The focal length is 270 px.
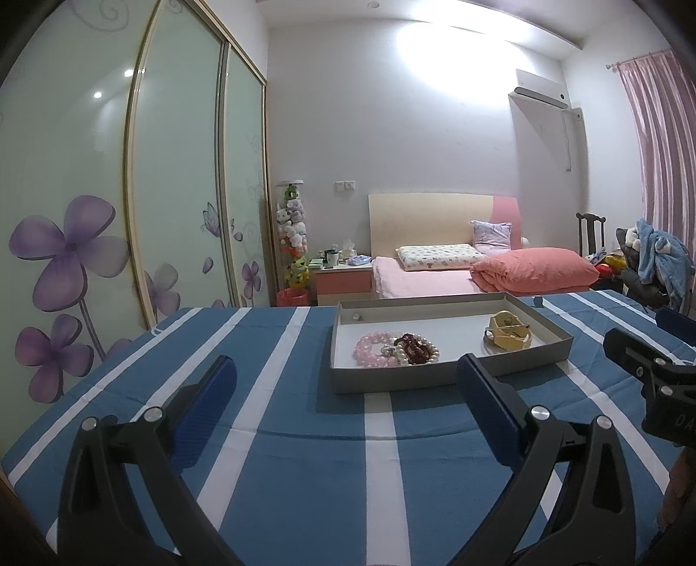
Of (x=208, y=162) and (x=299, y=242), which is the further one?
(x=299, y=242)

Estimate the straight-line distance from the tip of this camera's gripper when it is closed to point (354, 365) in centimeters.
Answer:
20.9

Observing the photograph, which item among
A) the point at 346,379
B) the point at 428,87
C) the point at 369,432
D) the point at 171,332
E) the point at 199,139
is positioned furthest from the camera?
the point at 428,87

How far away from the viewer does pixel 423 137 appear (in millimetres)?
2083

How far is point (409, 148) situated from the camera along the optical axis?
2116 mm

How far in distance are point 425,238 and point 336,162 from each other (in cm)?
102.5

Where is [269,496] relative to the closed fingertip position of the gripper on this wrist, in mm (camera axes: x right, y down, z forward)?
(-59, 126, 18)

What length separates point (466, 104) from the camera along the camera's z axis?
1963mm

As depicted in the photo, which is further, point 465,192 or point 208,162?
point 465,192

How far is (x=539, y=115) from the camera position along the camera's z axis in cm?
190.6

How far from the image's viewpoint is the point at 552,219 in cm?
219.4

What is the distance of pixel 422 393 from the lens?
0.875 feet

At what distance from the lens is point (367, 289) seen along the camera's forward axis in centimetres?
208.5

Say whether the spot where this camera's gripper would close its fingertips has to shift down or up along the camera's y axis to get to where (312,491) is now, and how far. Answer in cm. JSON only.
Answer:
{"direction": "down", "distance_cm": 12.3}

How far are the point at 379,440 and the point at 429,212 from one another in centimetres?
223.6

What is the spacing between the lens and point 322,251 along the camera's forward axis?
93.48 inches

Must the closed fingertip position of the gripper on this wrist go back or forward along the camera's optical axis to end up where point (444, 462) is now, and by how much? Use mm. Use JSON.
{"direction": "forward", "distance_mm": 43}

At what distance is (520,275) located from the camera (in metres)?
1.119

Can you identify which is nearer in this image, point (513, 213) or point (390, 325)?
point (390, 325)

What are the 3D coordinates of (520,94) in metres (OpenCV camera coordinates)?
(1.806, -1.986, 1.813)

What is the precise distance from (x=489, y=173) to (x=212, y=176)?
2.326 metres

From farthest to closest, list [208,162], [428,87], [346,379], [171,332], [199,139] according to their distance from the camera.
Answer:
[428,87], [208,162], [199,139], [171,332], [346,379]

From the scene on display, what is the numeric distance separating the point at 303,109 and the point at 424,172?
4.101ft

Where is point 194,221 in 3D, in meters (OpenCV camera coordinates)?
(-0.778, -0.317, 1.173)

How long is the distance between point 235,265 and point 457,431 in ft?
5.366

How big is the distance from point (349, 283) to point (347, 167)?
101.9 centimetres

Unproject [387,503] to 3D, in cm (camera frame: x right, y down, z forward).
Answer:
(2.9, 15.8, 14.4)
